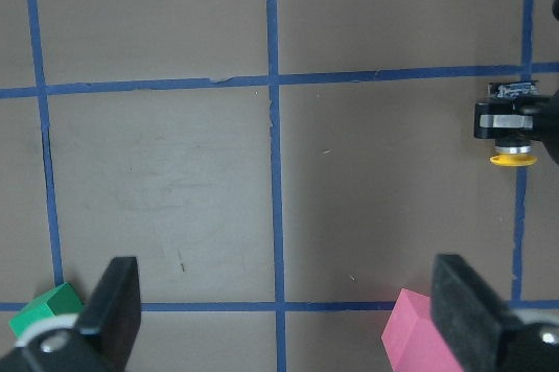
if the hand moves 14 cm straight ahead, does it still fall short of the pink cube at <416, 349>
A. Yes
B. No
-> A
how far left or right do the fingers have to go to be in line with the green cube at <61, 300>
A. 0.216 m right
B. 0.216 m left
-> B
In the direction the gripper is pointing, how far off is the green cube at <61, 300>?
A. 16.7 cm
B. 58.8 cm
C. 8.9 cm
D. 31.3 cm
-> D
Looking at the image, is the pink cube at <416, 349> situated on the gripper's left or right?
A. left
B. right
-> B
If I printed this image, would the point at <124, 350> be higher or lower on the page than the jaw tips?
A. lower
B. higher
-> A
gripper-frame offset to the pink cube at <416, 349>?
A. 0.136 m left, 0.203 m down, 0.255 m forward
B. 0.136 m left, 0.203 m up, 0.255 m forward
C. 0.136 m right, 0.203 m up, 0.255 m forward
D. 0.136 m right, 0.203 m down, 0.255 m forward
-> D
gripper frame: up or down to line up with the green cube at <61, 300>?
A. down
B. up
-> A
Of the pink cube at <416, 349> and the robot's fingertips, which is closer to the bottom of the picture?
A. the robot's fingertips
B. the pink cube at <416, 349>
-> B
